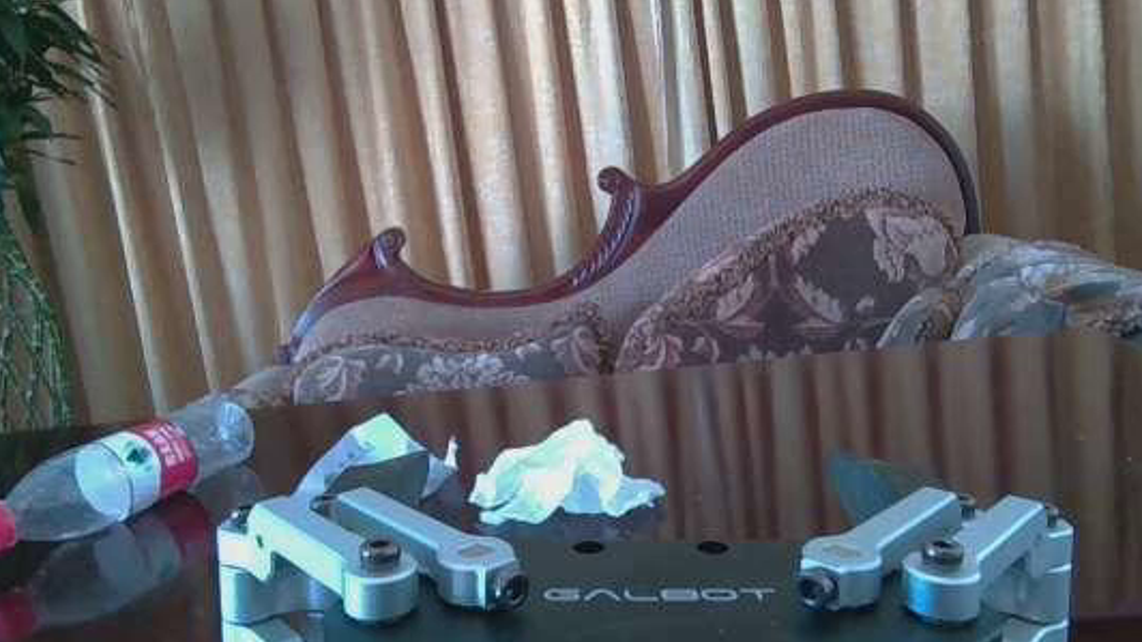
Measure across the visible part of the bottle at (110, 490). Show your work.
Actual span ~ 5.9 cm
Edges: (92, 443), (121, 519)
Apparent span = sqrt((121 - 92)**2 + (519 - 443)**2) = 81 px
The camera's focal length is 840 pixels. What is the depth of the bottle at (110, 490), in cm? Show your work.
Depth = focal length * actual span / apparent span = 840 * 5.9 / 81 = 61.2 cm
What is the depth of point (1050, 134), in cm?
240.4
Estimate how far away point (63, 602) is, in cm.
50.7
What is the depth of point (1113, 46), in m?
2.340
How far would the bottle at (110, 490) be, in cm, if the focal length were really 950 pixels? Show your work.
Depth = focal length * actual span / apparent span = 950 * 5.9 / 81 = 69.2 cm
